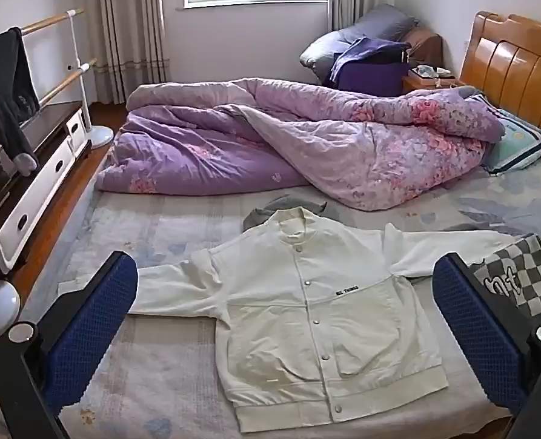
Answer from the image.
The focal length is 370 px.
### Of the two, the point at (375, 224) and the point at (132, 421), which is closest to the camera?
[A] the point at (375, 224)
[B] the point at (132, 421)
[B]

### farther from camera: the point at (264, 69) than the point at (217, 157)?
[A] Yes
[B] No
[A]

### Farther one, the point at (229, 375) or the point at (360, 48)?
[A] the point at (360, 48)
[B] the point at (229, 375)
[A]

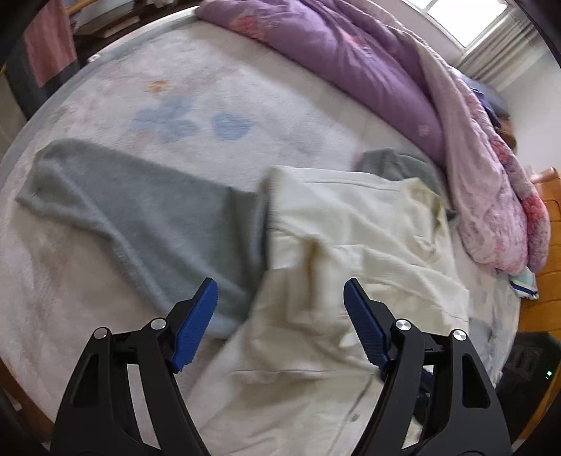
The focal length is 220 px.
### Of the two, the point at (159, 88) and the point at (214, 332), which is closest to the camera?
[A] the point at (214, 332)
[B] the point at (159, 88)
[A]

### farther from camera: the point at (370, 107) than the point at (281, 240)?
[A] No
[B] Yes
[B]

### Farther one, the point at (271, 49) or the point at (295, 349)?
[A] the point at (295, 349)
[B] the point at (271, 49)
[B]

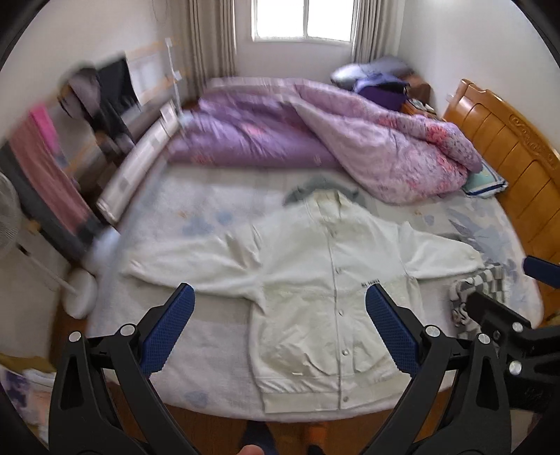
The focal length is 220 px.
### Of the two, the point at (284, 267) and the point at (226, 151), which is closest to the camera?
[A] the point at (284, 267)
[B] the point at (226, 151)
[A]

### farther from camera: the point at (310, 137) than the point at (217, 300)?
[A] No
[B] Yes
[B]

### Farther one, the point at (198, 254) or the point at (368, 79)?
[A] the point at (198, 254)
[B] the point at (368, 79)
[B]

